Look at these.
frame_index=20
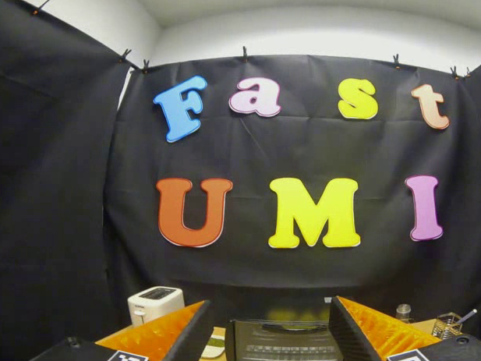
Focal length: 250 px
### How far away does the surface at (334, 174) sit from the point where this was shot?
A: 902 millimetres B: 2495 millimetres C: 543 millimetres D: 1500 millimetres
A

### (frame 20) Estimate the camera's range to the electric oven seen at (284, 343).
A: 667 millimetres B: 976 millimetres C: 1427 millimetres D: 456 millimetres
D

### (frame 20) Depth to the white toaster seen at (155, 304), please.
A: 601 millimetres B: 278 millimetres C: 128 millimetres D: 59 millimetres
A

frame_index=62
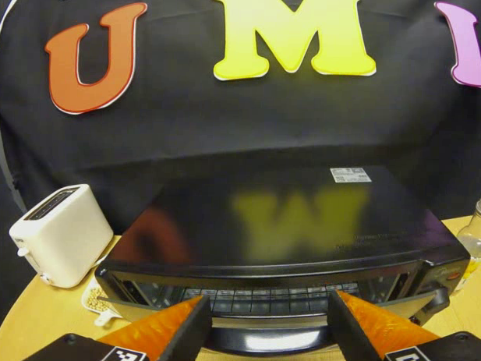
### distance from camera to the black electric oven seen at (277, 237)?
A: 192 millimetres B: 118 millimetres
A

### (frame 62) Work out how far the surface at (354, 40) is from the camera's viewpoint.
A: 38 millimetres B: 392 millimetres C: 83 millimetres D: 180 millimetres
B

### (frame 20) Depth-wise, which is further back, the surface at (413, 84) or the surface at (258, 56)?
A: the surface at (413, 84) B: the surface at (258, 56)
B

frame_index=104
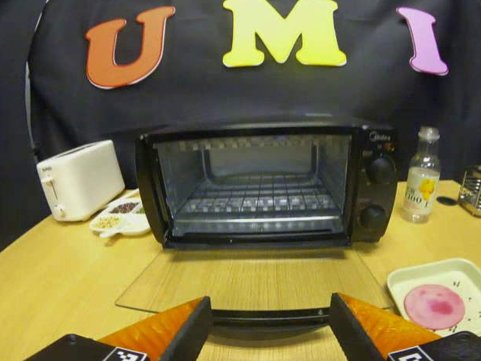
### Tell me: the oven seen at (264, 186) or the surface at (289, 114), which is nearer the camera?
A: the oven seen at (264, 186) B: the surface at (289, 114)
A

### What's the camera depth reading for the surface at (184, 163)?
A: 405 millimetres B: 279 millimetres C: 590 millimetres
A

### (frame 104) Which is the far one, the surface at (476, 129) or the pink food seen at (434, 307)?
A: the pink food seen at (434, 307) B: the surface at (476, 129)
B

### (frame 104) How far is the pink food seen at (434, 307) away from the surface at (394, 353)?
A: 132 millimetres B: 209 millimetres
B

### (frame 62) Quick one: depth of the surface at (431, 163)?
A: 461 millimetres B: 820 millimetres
A

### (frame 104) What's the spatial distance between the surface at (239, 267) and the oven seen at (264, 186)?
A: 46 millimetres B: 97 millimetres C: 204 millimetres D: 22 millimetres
C

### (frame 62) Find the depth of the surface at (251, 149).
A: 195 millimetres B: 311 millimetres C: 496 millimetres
C

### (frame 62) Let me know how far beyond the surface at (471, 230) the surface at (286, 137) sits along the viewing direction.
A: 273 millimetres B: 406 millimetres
A

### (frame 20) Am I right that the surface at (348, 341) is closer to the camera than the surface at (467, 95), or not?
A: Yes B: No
A

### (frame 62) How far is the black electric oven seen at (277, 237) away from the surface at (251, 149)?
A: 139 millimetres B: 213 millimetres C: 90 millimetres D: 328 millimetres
D

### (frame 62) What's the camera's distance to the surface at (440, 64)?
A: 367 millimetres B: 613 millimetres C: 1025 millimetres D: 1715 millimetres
A

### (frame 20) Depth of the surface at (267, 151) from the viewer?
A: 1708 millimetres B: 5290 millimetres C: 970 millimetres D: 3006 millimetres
C

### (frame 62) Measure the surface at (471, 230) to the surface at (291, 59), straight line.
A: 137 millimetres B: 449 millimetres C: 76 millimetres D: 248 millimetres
B

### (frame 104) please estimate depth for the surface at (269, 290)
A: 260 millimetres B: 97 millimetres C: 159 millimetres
A

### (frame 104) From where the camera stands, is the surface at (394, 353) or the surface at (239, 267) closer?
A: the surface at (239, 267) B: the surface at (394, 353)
B

